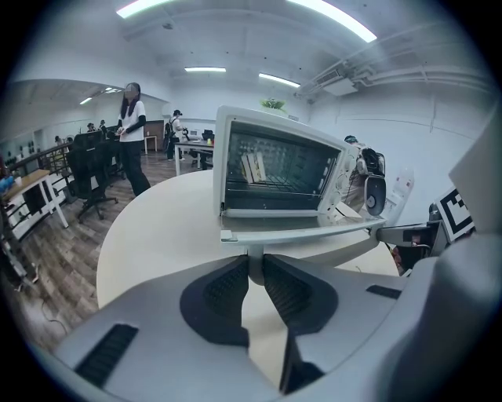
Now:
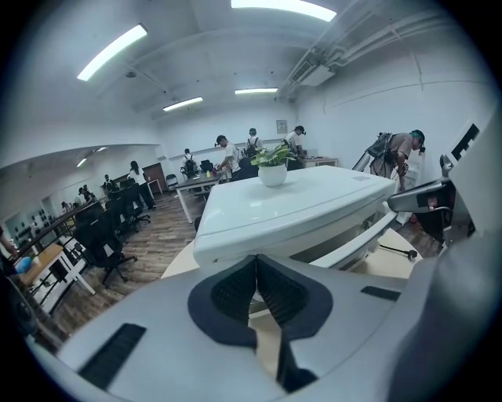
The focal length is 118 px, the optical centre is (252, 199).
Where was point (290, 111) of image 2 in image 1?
[305, 111]
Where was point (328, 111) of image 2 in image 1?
[339, 122]
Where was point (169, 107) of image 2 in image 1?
[190, 69]
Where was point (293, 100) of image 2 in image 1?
[311, 102]
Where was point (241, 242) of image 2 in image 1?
[247, 111]
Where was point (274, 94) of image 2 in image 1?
[295, 89]
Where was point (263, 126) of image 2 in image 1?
hidden
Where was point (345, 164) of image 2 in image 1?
hidden
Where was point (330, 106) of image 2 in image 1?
[342, 118]
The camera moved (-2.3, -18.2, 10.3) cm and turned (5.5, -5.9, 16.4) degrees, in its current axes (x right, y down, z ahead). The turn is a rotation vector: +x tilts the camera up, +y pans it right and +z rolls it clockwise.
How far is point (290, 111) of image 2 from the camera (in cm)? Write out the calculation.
Same point in image 1: (305, 111)
Lens distortion: too large to triangulate
Depth ≈ 389.5 cm
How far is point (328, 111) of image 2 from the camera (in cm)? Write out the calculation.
Same point in image 1: (339, 122)
Lens distortion: too large to triangulate
Depth ≈ 246.5 cm
